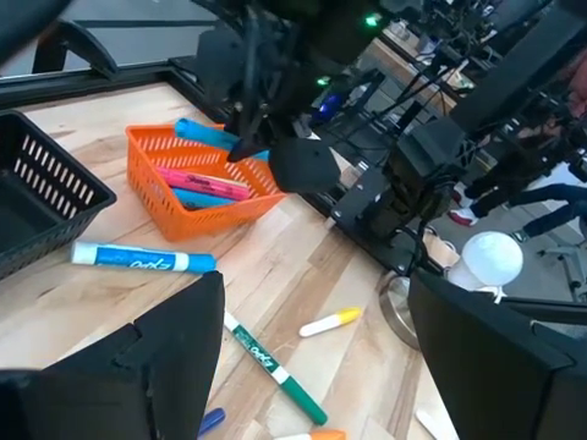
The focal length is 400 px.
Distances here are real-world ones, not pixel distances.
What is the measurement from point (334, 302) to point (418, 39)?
5.784 ft

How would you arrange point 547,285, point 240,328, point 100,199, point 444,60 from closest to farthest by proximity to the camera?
point 100,199, point 240,328, point 444,60, point 547,285

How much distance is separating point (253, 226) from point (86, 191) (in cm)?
18.9

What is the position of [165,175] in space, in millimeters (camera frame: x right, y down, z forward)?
(-126, -44, 387)

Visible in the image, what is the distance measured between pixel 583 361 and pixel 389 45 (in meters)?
1.870

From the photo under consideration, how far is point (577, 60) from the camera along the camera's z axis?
389 millimetres

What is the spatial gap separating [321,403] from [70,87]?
16.26 inches

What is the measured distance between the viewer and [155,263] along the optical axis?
1.088 ft

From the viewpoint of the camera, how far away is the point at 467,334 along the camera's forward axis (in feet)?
0.262

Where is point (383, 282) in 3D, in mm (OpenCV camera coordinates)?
(113, 80, 503)

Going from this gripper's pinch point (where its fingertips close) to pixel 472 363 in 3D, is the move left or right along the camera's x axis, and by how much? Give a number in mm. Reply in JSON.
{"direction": "right", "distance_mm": 28}

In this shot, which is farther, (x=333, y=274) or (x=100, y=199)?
(x=333, y=274)

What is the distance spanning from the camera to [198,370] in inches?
3.24

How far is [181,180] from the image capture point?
0.398 meters

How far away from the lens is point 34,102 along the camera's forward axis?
39.5 cm

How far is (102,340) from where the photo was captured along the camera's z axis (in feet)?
0.219

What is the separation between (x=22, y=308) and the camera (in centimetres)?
26.4

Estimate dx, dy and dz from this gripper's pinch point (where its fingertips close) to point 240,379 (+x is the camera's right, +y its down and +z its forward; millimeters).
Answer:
(-51, 108, 205)

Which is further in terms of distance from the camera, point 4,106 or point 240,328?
point 4,106

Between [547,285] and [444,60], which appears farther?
[547,285]

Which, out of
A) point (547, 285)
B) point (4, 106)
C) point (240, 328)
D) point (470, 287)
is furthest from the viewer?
point (547, 285)

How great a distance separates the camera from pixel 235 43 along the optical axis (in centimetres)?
28.0

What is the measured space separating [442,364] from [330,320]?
320 mm

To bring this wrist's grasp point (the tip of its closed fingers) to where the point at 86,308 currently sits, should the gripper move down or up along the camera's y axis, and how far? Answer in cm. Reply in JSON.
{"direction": "down", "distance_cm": 4.5}

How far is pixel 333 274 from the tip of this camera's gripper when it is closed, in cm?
36.1

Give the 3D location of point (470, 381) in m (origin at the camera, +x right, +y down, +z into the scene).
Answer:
(0.035, 0.033, 0.079)

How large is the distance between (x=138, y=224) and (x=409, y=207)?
12.34 inches
